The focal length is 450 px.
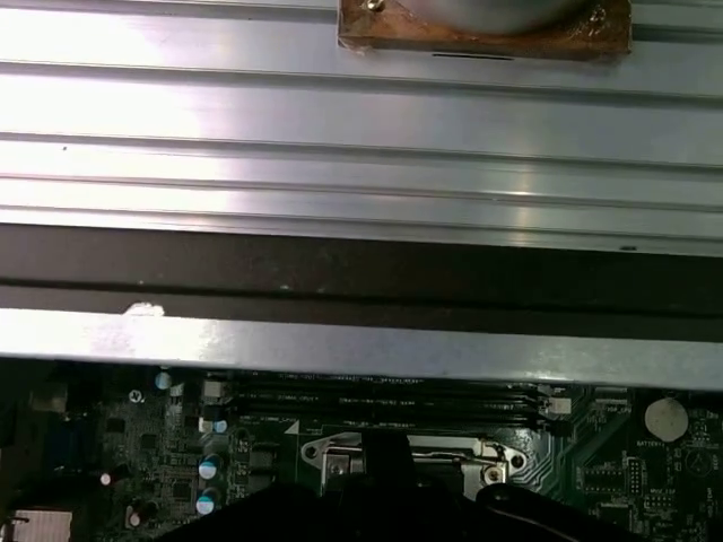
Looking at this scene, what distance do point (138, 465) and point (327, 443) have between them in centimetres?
8.7

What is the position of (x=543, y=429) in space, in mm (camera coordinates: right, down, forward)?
(84, 70, 202)

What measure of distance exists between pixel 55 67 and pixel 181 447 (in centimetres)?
21.6

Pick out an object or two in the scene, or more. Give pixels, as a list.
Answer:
- case wall (362, 340)

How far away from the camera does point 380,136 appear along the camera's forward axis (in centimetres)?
24.5

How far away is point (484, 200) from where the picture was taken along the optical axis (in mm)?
247

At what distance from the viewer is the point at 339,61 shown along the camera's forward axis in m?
0.24

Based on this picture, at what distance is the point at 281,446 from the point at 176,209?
136 millimetres

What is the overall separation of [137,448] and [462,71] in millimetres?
252

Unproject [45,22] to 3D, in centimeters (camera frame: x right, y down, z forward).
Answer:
(-17.4, -14.1, 24.6)

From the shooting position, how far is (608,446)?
20.5 cm

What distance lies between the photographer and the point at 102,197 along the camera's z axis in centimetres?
24.0

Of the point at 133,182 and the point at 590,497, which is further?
the point at 133,182

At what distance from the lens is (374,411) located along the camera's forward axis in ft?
0.67

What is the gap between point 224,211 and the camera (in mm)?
243

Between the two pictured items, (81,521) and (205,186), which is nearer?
(81,521)

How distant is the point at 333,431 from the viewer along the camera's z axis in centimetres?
20.4

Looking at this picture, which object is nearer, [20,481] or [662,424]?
[20,481]
